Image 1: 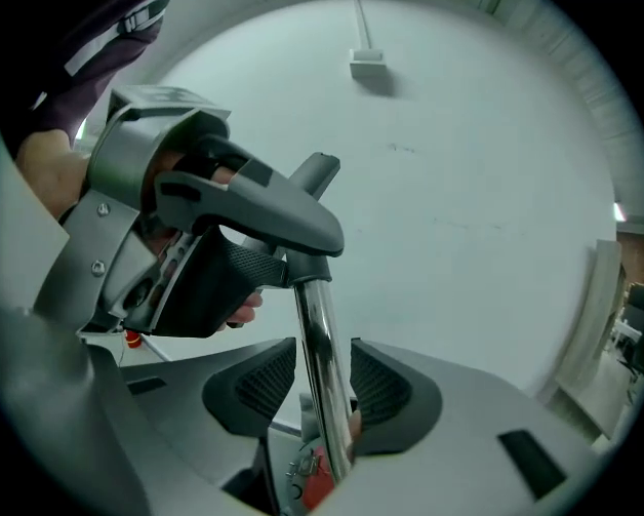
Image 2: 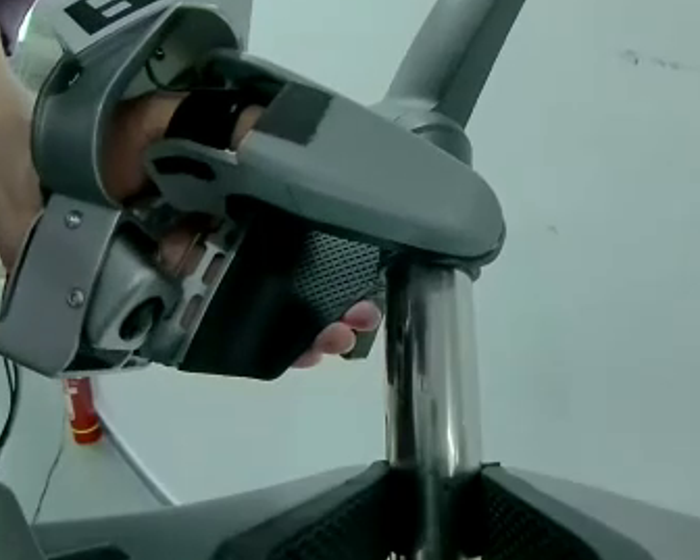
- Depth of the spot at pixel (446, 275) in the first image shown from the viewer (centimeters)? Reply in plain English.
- The image puts the spot at pixel (446, 275) in the first image shown at a depth of 28.8 cm.
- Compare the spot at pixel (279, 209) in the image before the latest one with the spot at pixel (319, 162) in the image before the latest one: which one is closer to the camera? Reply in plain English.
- Of the spot at pixel (279, 209) in the image before the latest one and the spot at pixel (319, 162) in the image before the latest one, nearest the camera position is the spot at pixel (279, 209) in the image before the latest one.
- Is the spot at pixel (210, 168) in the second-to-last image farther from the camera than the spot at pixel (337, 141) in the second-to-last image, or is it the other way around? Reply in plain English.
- As for the spot at pixel (210, 168) in the second-to-last image and the spot at pixel (337, 141) in the second-to-last image, the farther away is the spot at pixel (337, 141) in the second-to-last image.
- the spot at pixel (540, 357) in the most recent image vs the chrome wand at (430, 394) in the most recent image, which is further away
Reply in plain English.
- Of the spot at pixel (540, 357) in the most recent image and the chrome wand at (430, 394) in the most recent image, the camera is farther from the spot at pixel (540, 357) in the most recent image.
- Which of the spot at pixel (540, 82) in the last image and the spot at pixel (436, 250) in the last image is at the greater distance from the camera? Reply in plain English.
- Between the spot at pixel (540, 82) in the last image and the spot at pixel (436, 250) in the last image, the greater distance from the camera belongs to the spot at pixel (540, 82) in the last image.
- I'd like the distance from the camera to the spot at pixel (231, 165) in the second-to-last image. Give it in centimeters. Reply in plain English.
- The z-distance from the camera to the spot at pixel (231, 165) in the second-to-last image is 8.7 cm.
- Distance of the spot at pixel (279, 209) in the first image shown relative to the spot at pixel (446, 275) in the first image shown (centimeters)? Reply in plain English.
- Measured point to point, the spot at pixel (446, 275) in the first image shown and the spot at pixel (279, 209) in the first image shown are 36.7 cm apart.
